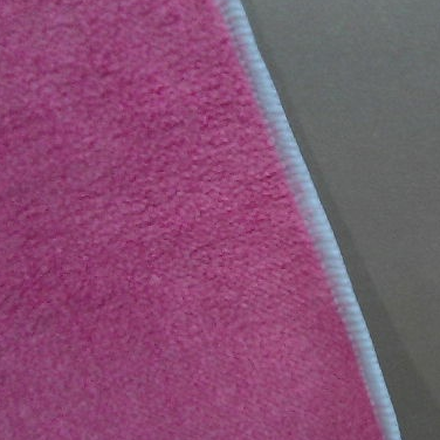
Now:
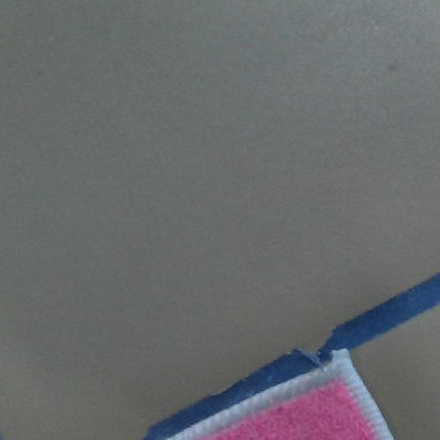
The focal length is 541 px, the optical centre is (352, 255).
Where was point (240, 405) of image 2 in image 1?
out of view
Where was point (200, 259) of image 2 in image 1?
out of view
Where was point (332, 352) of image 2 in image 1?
out of view
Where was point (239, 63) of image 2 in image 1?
out of view
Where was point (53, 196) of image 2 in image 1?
out of view
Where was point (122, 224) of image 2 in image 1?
out of view
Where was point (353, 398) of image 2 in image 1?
out of view
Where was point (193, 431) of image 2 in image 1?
out of view
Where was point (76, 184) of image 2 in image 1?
out of view
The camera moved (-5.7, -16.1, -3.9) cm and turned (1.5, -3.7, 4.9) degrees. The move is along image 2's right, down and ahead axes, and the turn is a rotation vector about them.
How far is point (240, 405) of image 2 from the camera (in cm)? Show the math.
Match in image 1: out of view, so can't triangulate
Depth by eye ≈ 20.0 cm
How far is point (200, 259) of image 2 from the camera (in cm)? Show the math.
Match in image 1: out of view, so can't triangulate
Depth by eye ≈ 20.0 cm
